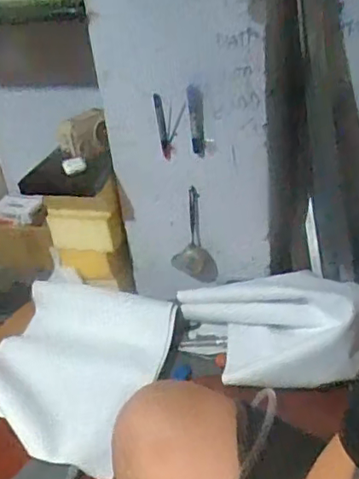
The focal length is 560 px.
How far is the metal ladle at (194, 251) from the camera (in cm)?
124.7
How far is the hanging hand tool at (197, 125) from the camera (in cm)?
115.3
